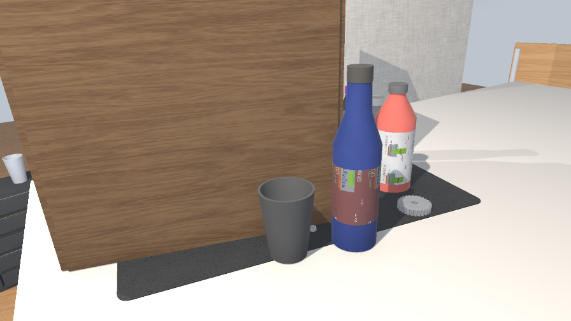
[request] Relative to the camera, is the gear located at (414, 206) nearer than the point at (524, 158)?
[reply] Yes.
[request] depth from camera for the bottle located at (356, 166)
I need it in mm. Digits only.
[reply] 441
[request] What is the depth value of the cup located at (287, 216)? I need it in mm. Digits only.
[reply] 434
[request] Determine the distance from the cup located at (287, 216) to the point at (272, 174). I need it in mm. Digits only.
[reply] 83
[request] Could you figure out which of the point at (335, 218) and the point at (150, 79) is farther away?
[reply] point at (335, 218)
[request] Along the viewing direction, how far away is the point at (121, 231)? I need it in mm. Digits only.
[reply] 470
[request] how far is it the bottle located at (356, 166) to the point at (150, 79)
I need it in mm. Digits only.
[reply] 253
